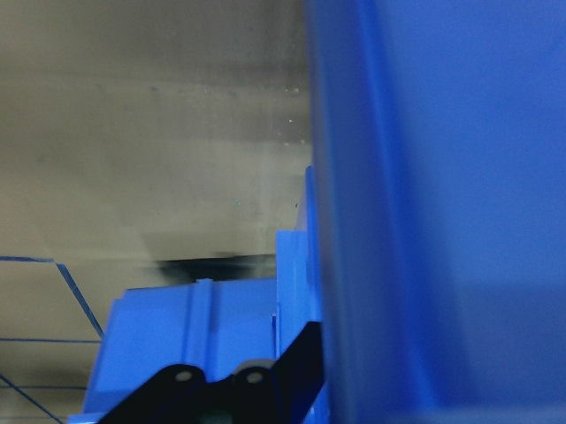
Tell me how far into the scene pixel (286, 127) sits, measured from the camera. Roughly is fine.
Around 342 millimeters.
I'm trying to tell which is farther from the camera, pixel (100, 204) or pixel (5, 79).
Pixel (100, 204).
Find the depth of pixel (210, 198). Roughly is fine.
That's 400 millimeters.
